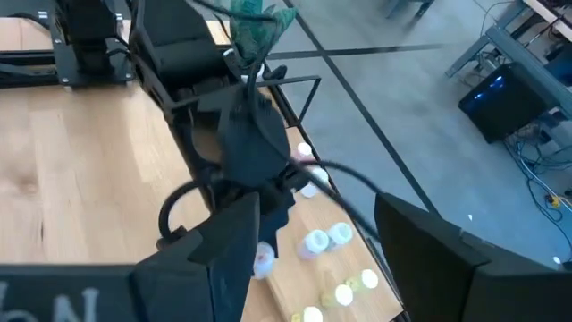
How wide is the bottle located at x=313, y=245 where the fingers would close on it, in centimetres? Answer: approx. 3.4 cm
